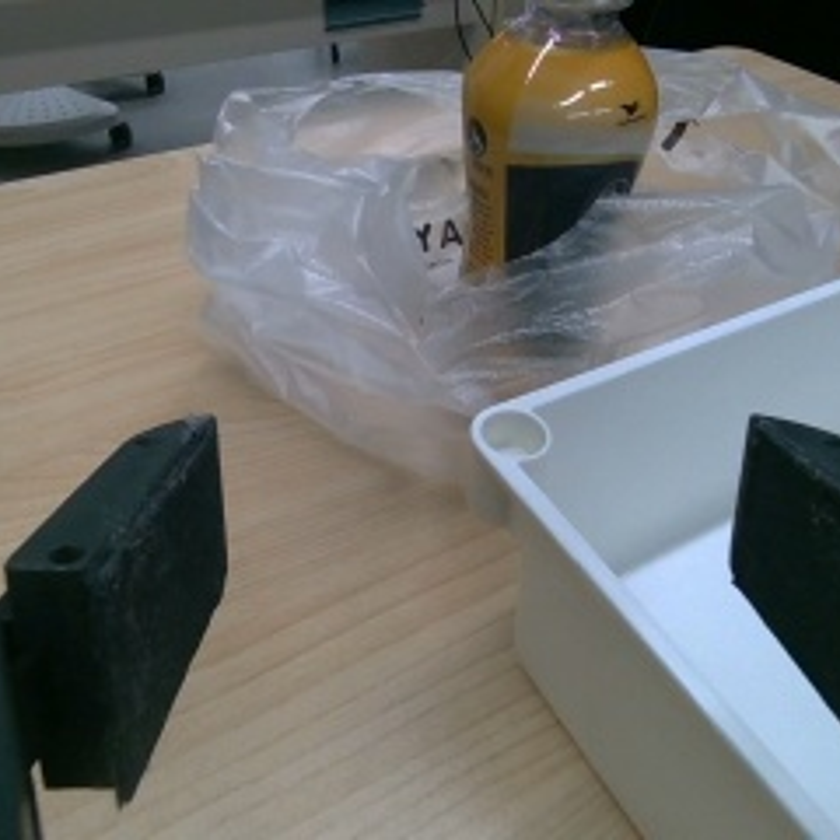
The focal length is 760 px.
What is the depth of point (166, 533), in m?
0.081
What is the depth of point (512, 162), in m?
0.219
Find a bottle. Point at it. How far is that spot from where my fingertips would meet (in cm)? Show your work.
Where the fingertips would meet: pixel (464, 470), depth ≈ 11.4 cm
Bottle: pixel (561, 78), depth ≈ 20.6 cm
Ahead = object depth − fingertip depth = 20.6 − 11.4 = 9.2 cm
Right of the fingertips ≈ 3.4 cm
Down from the fingertips ≈ -10.1 cm
Straight-line distance = √(ahead² + right² + down²) = √(9.2² + 3.4² + (-10.1)²) = 14.1 cm
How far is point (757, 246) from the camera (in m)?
0.218
